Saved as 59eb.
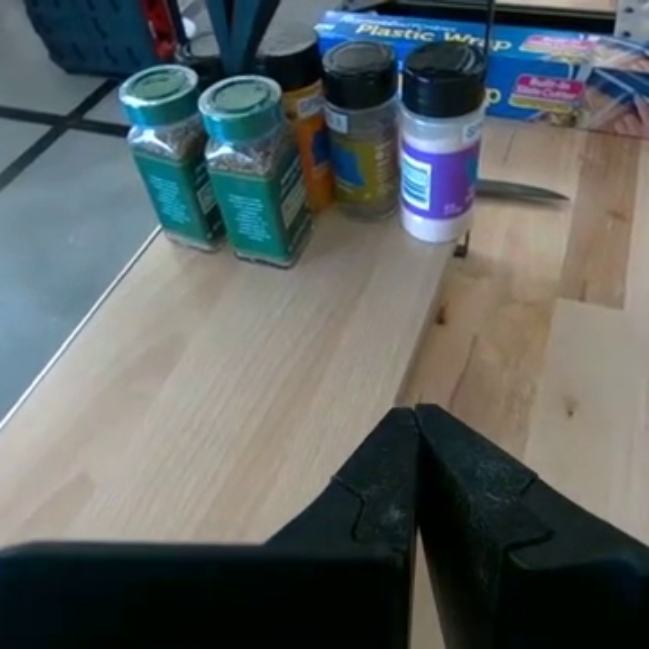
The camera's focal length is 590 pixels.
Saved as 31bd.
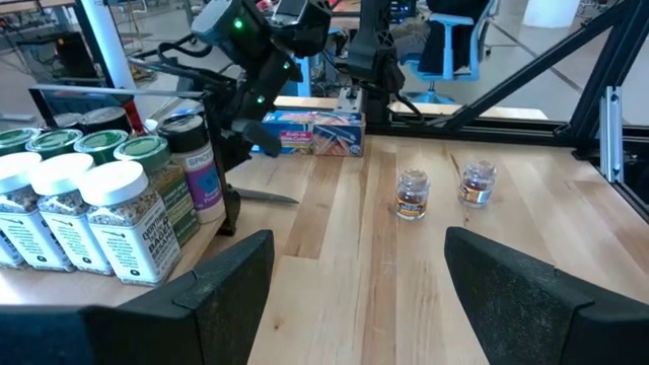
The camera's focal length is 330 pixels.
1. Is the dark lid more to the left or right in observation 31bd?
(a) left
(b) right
a
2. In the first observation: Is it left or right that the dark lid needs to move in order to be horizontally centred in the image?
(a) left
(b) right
a
